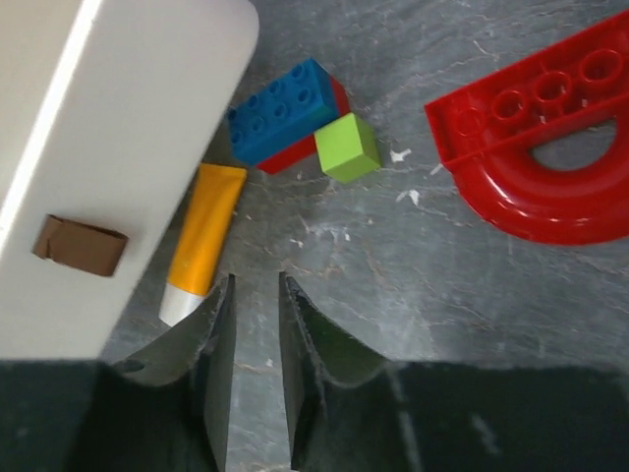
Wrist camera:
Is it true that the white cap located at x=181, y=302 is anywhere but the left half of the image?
No.

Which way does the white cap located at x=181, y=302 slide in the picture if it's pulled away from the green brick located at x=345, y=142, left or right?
Left.

